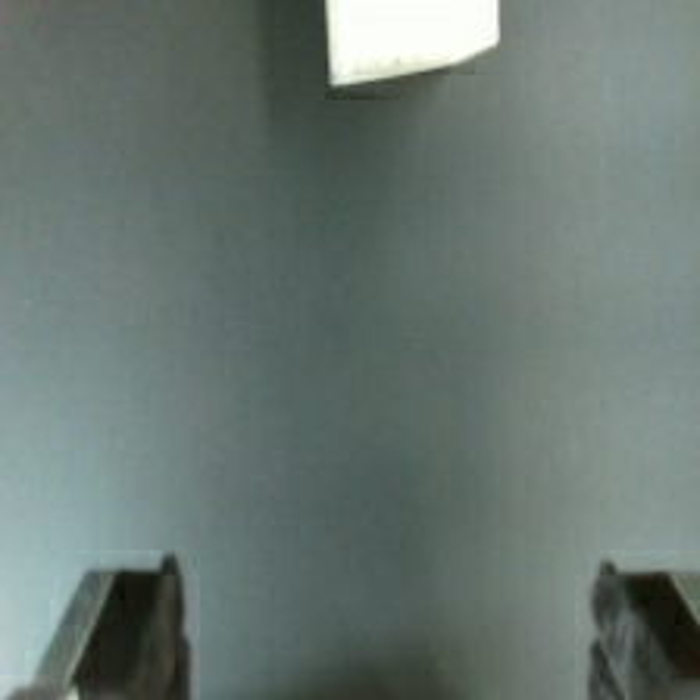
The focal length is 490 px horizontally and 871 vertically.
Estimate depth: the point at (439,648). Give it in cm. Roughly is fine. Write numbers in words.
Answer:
Fourteen centimetres.
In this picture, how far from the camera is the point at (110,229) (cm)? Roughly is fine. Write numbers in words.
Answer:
Twelve centimetres.
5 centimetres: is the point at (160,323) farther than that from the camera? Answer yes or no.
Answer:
Yes.
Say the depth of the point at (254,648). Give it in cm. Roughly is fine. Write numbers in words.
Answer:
Fourteen centimetres.
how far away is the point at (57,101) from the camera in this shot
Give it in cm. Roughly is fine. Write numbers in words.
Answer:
Eleven centimetres.
